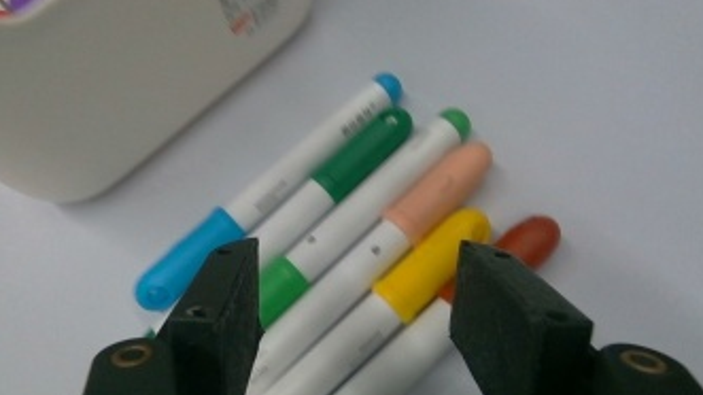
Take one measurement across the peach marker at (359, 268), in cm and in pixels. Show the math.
Actual size ~ 1.3 cm
Edge pixels: (346, 255), (372, 282)
Apparent size = sqrt((372 - 346)**2 + (282 - 255)**2) = 37 px
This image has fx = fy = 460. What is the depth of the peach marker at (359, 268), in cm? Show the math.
Depth = focal length * actual size / apparent size = 460 * 1.3 / 37 = 16.2 cm
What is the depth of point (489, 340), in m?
0.086
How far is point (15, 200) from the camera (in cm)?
21.7
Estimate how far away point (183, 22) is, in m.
0.166
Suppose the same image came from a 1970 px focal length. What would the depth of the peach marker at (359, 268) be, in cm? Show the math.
Depth = focal length * actual size / apparent size = 1970 * 1.3 / 37 = 69.2 cm
